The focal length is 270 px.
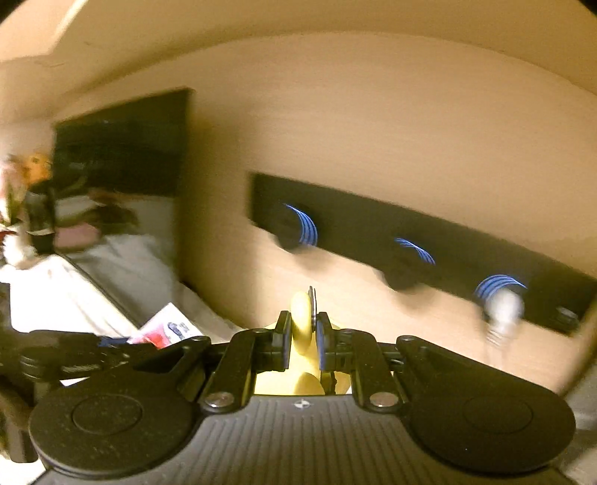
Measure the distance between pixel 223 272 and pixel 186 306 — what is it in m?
0.106

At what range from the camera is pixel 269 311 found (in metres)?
0.468

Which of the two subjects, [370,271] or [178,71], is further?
[178,71]

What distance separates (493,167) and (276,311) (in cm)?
38.2

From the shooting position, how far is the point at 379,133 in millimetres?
291

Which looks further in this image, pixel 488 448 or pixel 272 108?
pixel 272 108

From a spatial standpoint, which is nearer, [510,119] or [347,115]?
[510,119]

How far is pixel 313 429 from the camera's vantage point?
4.7 centimetres

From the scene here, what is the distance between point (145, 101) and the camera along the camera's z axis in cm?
31.2

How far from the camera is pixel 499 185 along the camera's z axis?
241 millimetres

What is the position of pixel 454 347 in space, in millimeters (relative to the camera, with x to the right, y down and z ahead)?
(206, 132, 328)

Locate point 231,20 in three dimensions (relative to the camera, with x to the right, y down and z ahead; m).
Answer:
(-0.092, -0.299, 0.266)

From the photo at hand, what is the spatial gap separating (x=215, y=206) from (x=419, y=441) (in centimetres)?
45.5

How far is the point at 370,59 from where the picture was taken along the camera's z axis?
264 mm

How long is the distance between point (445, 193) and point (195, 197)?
0.396 m

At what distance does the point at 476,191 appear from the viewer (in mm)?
257

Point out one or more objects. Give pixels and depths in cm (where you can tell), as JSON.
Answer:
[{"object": "dark panel", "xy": [123, 141]}, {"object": "wooden wall", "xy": [373, 130], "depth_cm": 29.4}, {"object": "pale yellow soft toy", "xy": [301, 321], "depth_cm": 12.0}]

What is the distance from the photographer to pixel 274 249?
16.60 inches
